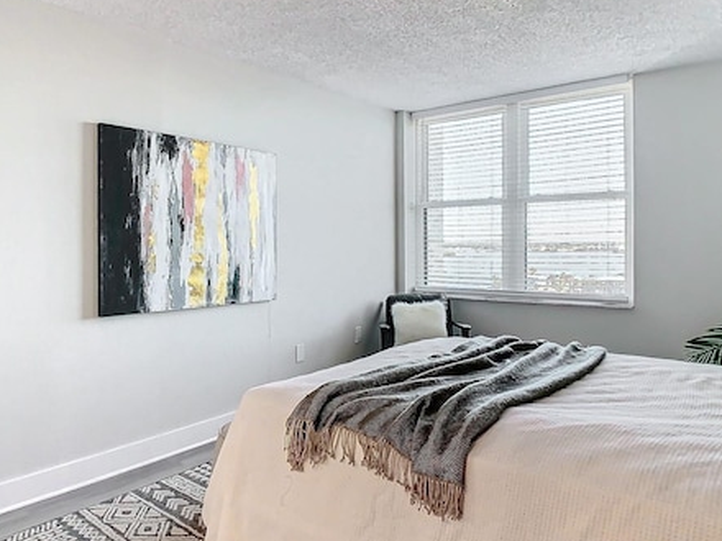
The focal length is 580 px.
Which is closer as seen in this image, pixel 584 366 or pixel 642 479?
pixel 642 479

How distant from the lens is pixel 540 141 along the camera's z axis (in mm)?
4496

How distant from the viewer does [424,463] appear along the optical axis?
5.19ft

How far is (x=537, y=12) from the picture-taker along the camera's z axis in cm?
294

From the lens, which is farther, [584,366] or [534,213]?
[534,213]

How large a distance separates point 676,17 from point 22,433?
12.6 feet

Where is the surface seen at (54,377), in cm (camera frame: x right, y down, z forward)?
(-152, 53, 283)

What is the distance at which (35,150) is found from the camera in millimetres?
2719

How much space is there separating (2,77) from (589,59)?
3.31 m

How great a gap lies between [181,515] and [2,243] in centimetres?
148

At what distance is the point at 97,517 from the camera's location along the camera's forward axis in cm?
254

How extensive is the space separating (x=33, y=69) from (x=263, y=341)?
2085 millimetres

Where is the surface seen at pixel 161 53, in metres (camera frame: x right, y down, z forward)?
(-1.13, -1.23, 3.23)

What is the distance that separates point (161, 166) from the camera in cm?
315

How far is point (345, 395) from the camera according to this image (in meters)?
1.89

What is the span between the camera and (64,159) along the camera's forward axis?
2826 mm

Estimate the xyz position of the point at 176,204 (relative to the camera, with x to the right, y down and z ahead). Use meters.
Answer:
(-1.04, -0.37, 3.23)

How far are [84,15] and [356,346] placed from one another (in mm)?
2972

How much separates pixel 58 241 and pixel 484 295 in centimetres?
317

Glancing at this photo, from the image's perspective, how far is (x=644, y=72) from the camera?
3972 millimetres

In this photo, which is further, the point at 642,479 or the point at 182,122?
the point at 182,122

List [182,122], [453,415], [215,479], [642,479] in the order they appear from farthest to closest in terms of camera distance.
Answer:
[182,122], [215,479], [453,415], [642,479]

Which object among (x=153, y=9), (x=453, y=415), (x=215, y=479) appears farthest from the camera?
(x=153, y=9)
